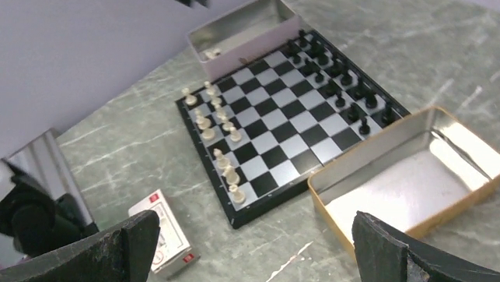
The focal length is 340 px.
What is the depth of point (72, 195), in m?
0.55
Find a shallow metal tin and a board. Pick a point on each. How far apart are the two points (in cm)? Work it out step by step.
Shallow metal tin: at (422, 170), depth ≈ 42.0 cm
Board: at (298, 132), depth ≈ 48.4 cm
Offset in the image plane ≈ 15.9 cm
Depth offset = 48.4 - 42.0 = 6.4 cm
Total distance = sqrt(offset in the image plane^2 + depth offset^2) = sqrt(15.9^2 + 6.4^2) = 17.1 cm
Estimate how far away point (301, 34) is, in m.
0.58
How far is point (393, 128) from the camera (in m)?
0.41
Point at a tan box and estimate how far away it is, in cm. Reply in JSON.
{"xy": [177, 255], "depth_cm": 40.8}
